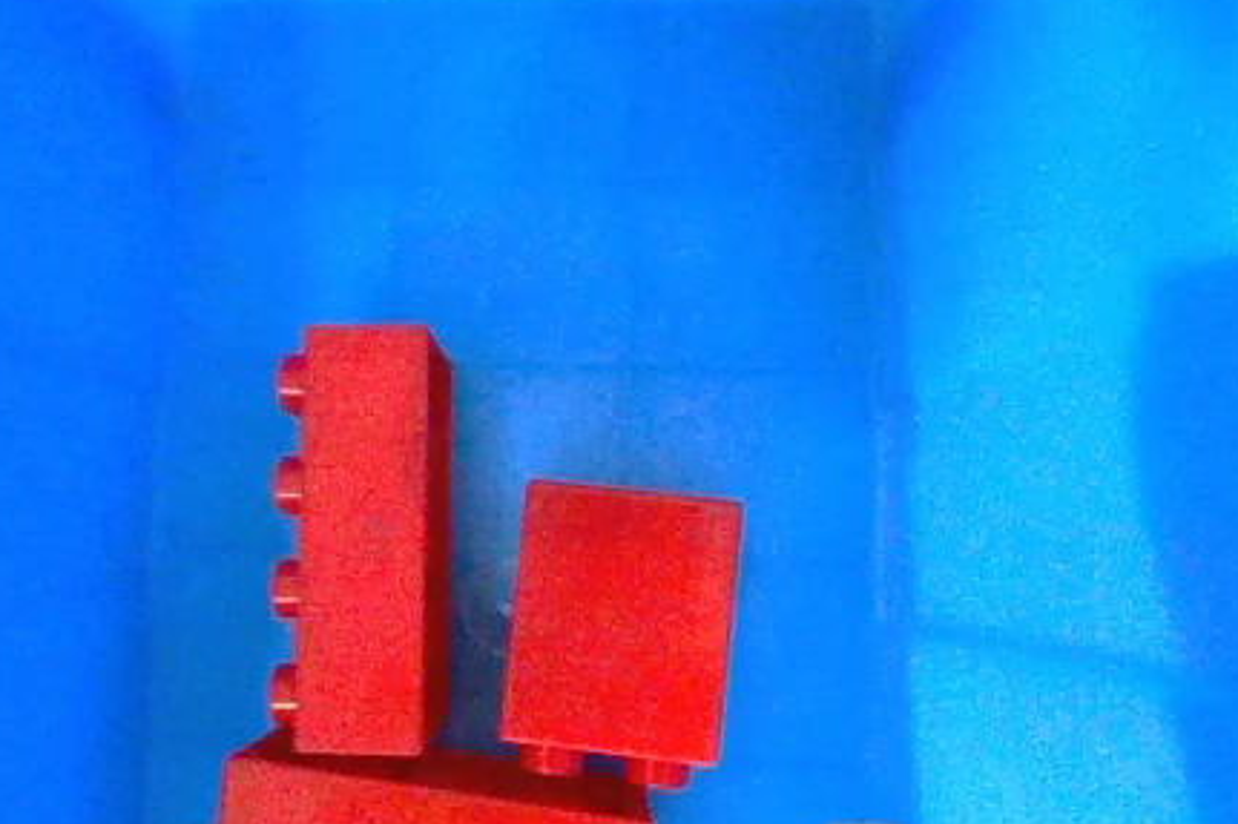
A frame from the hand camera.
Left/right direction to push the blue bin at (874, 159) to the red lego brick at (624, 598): left.
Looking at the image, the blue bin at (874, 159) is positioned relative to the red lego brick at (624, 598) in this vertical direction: up.
